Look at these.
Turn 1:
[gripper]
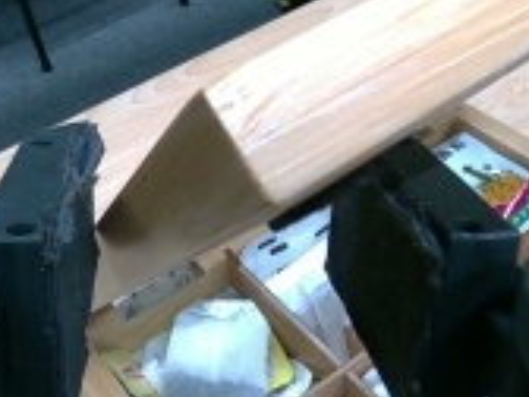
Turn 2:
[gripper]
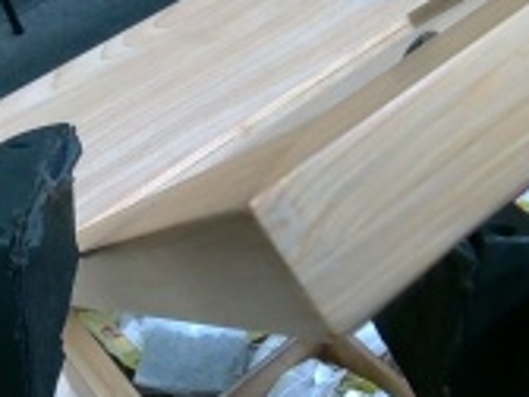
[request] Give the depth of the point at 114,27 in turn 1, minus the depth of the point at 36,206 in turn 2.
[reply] 171.1 centimeters
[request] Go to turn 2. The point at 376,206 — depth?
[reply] 7.0 centimeters
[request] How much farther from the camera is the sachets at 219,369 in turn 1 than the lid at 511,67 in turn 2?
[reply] 18.2 centimeters
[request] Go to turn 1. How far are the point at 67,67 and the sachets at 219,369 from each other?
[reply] 154.1 centimeters
